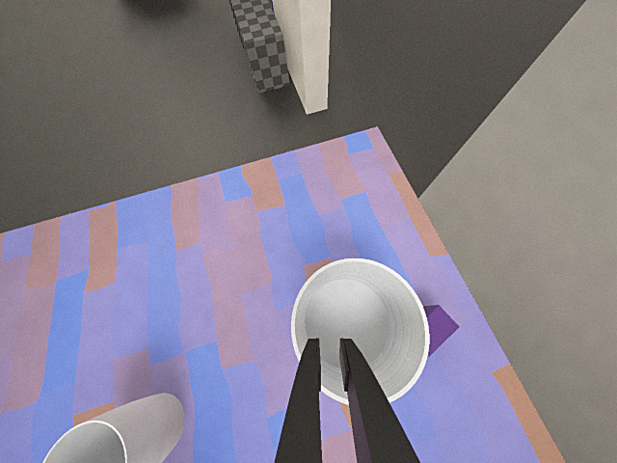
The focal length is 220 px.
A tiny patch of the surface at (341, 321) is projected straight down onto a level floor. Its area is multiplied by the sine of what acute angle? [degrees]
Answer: 90°
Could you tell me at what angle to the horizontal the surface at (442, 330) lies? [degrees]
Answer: 0°
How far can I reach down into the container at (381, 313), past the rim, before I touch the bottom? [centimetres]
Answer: 10.8 cm
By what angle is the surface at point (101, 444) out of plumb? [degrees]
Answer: 4°
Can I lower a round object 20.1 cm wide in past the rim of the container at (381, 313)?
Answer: no
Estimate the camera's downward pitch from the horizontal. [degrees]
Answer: 69°
